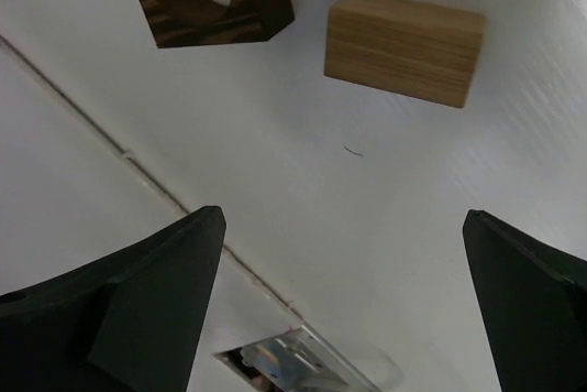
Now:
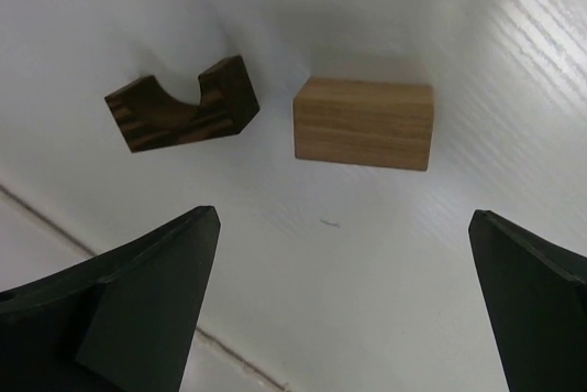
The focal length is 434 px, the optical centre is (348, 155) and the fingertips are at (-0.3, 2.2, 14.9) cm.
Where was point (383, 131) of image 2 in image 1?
[421, 58]
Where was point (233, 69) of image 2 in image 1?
out of view
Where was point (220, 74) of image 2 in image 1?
out of view
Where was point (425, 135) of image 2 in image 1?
[468, 68]
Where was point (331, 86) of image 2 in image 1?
[373, 0]
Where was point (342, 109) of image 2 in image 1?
[380, 27]
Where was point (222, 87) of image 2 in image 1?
out of view
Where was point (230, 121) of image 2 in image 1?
[259, 25]
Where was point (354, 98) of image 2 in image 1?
[395, 16]
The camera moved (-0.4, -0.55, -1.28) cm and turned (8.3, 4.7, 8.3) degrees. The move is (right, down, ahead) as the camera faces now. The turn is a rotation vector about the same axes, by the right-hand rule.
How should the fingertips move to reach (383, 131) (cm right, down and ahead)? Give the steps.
Same point in image 1: (421, 58)
Lens distortion: small
Corrected for the turn = (421, 58) rotated by (-8.3, -4.7, -8.3) degrees = (374, 116)
Disparity in y = 116 - 131 = -15 px
Pixels from centre = 116 - 155 = -39 px
Depth = (focal length × move down - pixels from centre × move ahead) / disparity = (434 × (-0.55) - (-39) × (-1.28)) / (-15) = (-238.7 - 49.92) / (-15) = -288.62 / (-15) = 19.2 cm
Right of the camera = (x - centre x) × depth / focal length = (383 - 348) × 19.2 / 434 = 1.5 cm
Down from the camera = (y - centre y) × depth / focal length = (131 - 155) × 19.2 / 434 = -1.1 cm
Offset = (right, down, depth) - fingertips = (1.5, -1.1, 19.2) - (-0.3, 2.2, 14.9) = (1.8, -3.3, 4.3) cm
If I closed now, would that point be between the fingertips? no
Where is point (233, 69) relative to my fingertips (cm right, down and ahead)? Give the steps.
Same point in image 1: out of view, so can't triangulate
Estimated depth ≈ 19.9 cm
Right of the camera = (x - centre x) × depth / focal length = (233 - 348) × 19.9 / 434 = -5.3 cm
Down from the camera = (y - centre y) × depth / focal length = (69 - 155) × 19.9 / 434 = -3.9 cm
Offset = (right, down, depth) - fingertips = (-5.3, -3.9, 19.9) - (-0.3, 2.2, 14.9) = (-5.0, -6.1, 5.0) cm
If I closed now, would that point be between the fingertips? no
